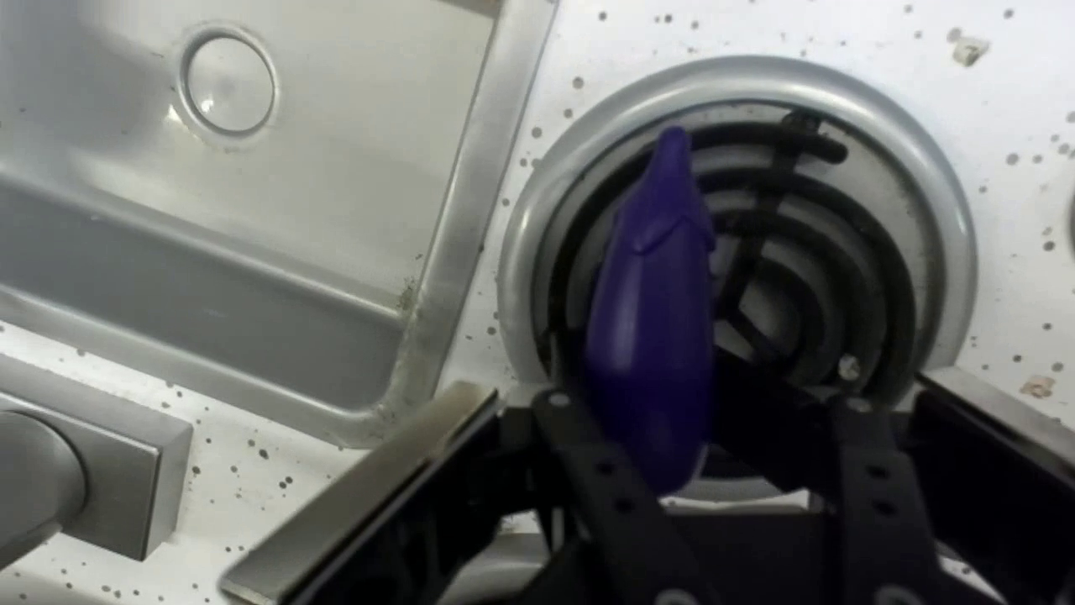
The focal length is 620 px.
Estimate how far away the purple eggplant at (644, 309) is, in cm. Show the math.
Actual size ≈ 2.7 cm
Edge pixels: (590, 309), (712, 311)
Size in pixels = √((712 - 590)² + (311 - 309)²) = 122 px
Distance = focal length · actual size / size in pixels = 620 · 2.7 / 122 = 13.7 cm
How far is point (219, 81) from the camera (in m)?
0.245
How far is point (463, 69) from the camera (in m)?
0.236
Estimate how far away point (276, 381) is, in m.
0.208
